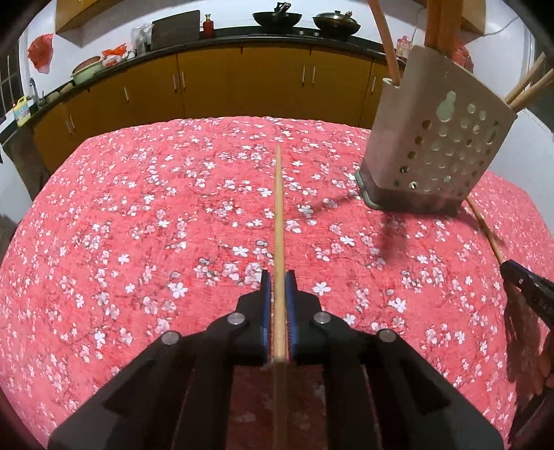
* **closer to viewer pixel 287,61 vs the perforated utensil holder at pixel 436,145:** The perforated utensil holder at pixel 436,145.
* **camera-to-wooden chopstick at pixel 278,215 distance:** 144 millimeters.
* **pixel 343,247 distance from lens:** 152 millimeters.
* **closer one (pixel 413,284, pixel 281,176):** Pixel 413,284.
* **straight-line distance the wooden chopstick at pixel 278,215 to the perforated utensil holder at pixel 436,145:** 137 millimeters.
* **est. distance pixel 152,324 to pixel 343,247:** 143 millimeters.
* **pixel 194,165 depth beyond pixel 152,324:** 101 millimeters.
